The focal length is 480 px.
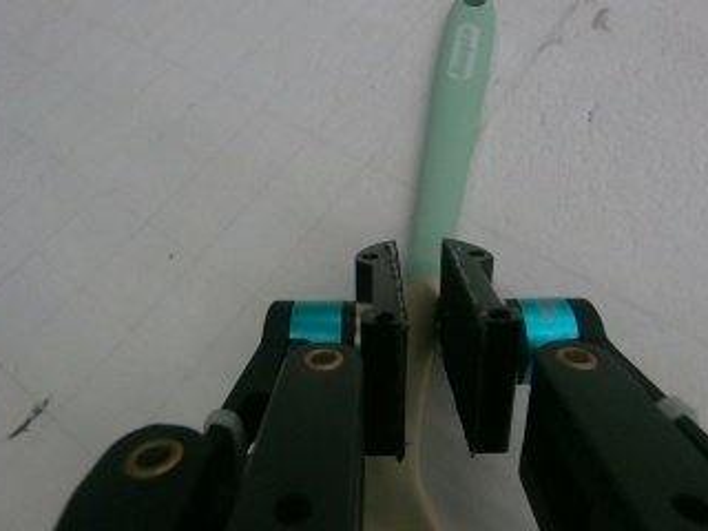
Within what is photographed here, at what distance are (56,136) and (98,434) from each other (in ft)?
0.32

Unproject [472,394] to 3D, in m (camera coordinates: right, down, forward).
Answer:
(0.019, 0.021, 0.078)

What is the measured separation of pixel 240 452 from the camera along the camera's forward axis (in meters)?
0.06

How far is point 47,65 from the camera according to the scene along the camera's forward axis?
168 millimetres

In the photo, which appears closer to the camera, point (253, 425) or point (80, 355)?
point (253, 425)

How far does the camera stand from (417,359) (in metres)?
0.10

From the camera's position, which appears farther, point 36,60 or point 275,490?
point 36,60

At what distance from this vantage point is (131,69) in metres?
0.16

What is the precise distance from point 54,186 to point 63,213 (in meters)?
0.01

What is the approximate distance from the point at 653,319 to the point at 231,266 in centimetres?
10.3

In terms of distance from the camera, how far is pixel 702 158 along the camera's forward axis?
12.6cm

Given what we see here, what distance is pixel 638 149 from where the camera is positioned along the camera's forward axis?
12.9cm

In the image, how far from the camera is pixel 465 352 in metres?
0.08

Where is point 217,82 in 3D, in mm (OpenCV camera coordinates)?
(-44, -59, 156)

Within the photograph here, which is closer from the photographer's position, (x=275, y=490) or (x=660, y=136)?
(x=275, y=490)

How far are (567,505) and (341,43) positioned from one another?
5.79 inches

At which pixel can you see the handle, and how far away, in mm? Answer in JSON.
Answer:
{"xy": [461, 100], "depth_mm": 137}

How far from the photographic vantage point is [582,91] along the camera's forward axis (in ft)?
0.46
